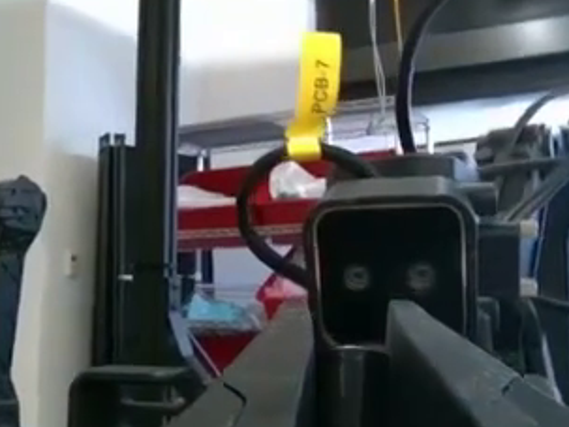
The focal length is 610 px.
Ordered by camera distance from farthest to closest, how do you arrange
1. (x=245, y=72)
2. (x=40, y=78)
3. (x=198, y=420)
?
(x=245, y=72), (x=40, y=78), (x=198, y=420)

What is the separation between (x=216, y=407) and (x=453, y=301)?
0.385ft

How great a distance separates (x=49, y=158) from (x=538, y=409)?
116.40 inches

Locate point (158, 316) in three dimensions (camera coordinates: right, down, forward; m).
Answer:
(-0.119, 0.098, 0.579)

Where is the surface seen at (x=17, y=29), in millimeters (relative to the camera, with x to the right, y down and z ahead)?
(-1232, -851, 2839)

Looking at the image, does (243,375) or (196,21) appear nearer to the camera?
(243,375)

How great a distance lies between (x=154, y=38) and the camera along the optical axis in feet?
2.114

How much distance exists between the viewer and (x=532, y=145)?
0.392 m

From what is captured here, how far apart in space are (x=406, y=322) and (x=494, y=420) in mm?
32

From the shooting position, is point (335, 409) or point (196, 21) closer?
point (335, 409)

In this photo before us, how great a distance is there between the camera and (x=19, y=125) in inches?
109.84

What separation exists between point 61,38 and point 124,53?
1.324 ft

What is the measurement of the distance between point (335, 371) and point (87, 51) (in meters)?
3.168

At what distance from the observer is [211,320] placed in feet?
8.135

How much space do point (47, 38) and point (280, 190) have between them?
1347 millimetres

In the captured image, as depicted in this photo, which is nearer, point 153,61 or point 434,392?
point 434,392

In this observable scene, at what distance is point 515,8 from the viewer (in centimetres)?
323.2

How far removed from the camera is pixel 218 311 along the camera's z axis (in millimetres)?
2494

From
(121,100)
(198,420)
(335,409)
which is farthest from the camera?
(121,100)

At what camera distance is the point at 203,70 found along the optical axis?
11.595 feet

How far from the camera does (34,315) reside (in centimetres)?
270.4

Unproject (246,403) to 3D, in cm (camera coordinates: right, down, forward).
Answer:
(-0.4, 2.1, 6.8)

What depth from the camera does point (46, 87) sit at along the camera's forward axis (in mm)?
2790
